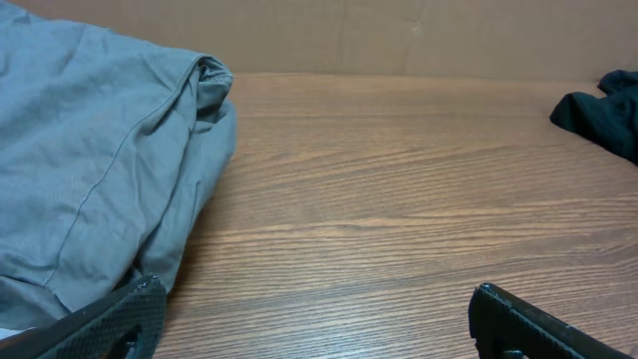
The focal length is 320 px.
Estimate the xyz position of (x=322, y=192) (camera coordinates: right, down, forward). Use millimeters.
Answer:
(2, 14, 361)

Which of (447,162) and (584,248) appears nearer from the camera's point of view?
(584,248)

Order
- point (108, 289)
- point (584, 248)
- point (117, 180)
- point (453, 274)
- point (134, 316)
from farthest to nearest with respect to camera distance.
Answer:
point (584, 248) → point (453, 274) → point (117, 180) → point (108, 289) → point (134, 316)

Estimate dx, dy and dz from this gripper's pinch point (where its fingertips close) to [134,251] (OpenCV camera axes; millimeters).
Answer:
(-100, 5, 79)

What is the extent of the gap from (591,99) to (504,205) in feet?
1.102

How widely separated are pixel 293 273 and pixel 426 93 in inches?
18.42

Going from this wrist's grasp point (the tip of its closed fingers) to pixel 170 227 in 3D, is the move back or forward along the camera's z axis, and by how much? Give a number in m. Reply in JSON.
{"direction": "forward", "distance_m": 0.101}

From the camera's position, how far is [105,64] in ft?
0.732

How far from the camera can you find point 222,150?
24.3 centimetres

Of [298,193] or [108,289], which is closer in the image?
[108,289]

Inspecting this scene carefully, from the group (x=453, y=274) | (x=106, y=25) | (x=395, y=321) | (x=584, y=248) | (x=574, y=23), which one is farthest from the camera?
(x=574, y=23)

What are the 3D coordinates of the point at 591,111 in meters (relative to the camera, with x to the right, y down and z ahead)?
(0.448, -0.115, 0.529)

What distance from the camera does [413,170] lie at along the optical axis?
1.365 ft

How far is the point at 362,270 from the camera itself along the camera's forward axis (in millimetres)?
288

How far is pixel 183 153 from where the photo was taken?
0.224 meters

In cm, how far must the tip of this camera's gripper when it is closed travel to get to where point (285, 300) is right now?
17.5

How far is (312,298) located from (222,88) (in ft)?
0.612

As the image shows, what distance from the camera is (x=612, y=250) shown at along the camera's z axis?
34.6 cm

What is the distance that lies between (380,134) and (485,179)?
0.154 metres

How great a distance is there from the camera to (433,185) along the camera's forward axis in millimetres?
395

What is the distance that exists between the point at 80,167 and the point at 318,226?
20.2cm

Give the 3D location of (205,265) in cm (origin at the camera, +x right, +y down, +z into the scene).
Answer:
(-9.7, 7.2, 27.3)

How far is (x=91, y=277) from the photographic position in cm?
15.6

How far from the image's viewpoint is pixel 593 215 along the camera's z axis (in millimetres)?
389

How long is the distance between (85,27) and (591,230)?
0.558 metres

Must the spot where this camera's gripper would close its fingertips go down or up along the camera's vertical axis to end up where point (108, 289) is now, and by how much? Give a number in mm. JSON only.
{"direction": "down", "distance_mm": 21}

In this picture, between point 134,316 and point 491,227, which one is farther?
point 491,227
